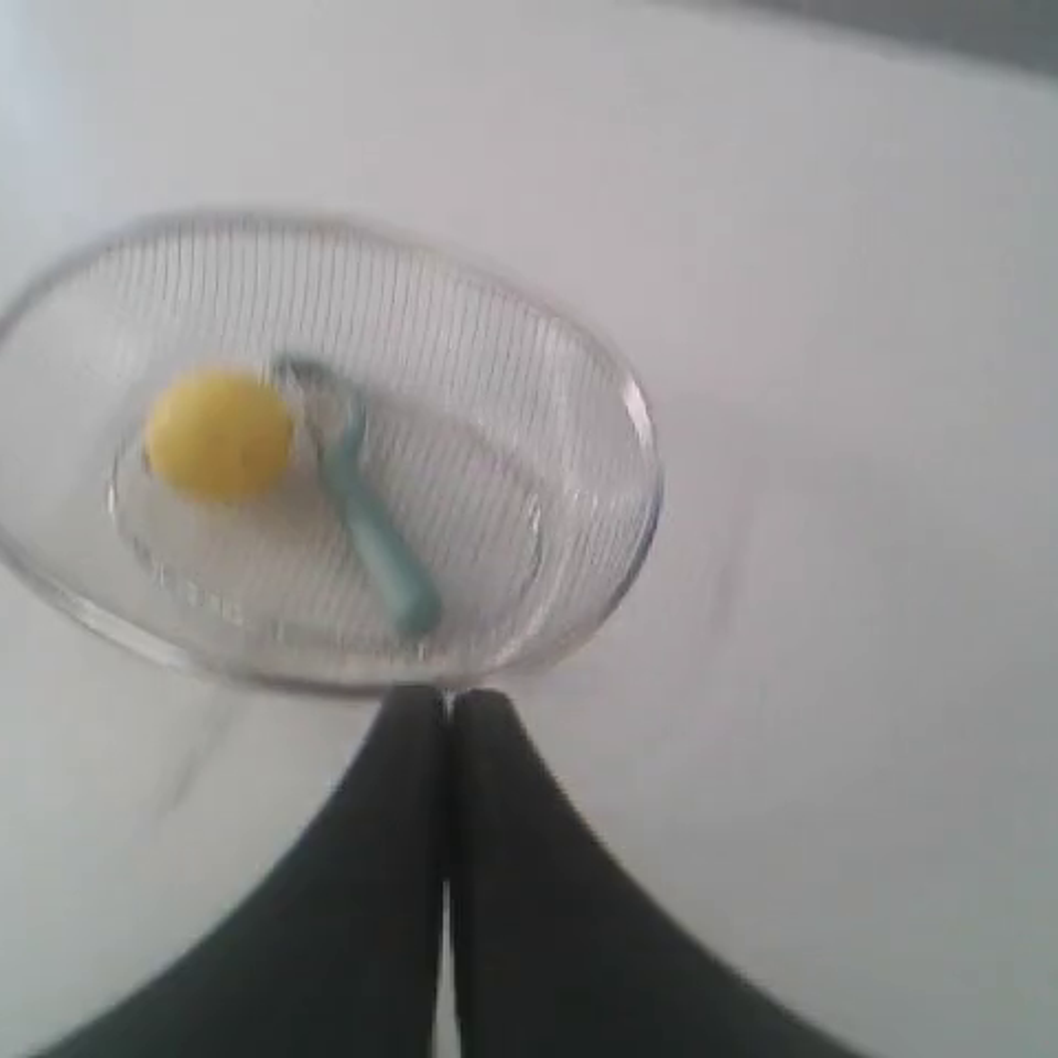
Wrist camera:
1. Can I get the width of the lemon located at (221, 424)? [cm] Format: JSON
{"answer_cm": 6.5}
2. Estimate depth: the lemon located at (221, 424). [cm] Format: JSON
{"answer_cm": 47.5}
